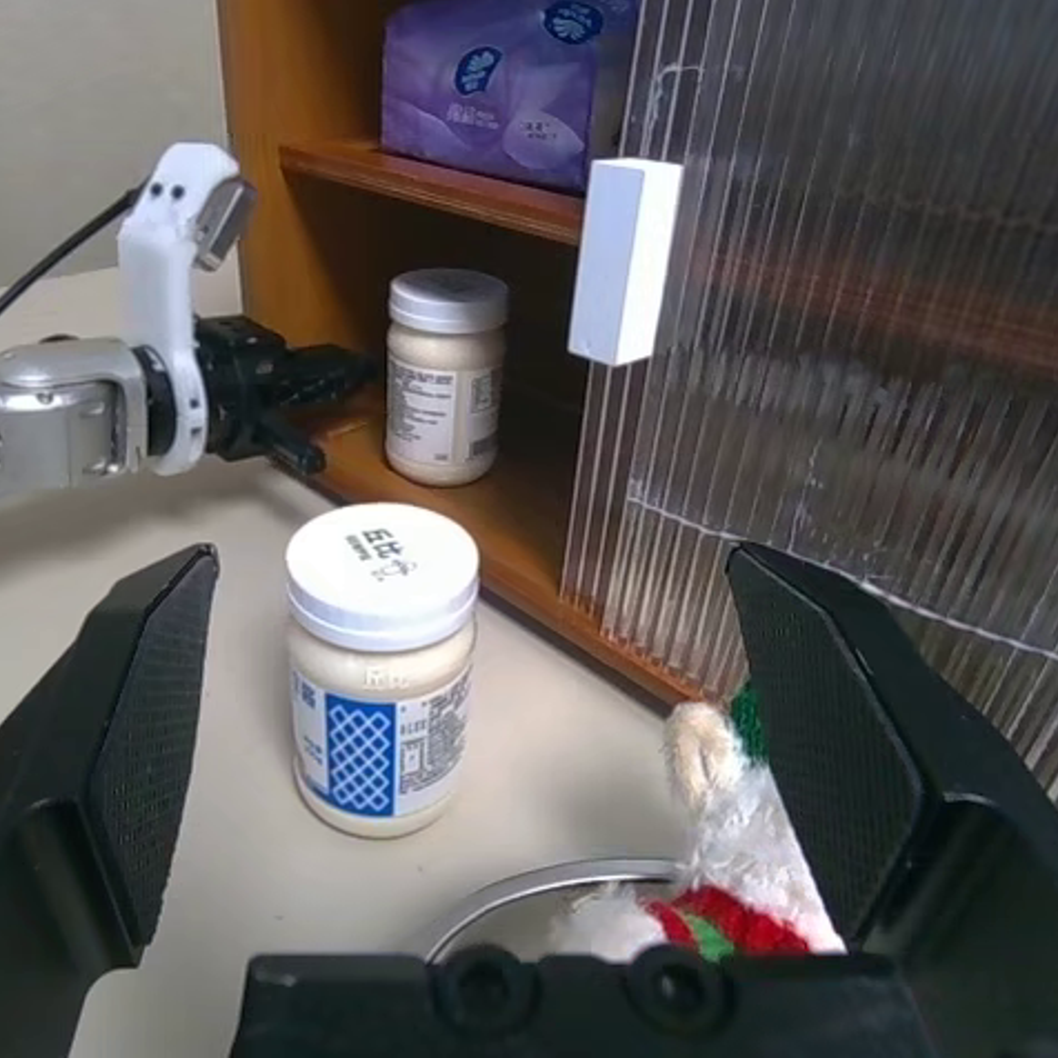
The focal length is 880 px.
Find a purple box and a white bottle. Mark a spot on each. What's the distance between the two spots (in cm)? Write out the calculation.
Purple box: pixel (505, 81), depth: about 31.8 cm
White bottle: pixel (381, 570), depth: about 23.8 cm
Gap in the image plane: about 17.9 cm
Depth gap = 31.8 - 23.8 = 8.0 cm
Total distance = sqrt(gap in the image plane^2 + depth gap^2) = sqrt(17.9^2 + 8.0^2) = 19.6 cm
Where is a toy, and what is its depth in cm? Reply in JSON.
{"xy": [747, 901], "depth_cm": 17.1}
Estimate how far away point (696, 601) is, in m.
0.283
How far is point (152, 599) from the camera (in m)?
0.088
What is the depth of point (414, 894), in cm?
25.0
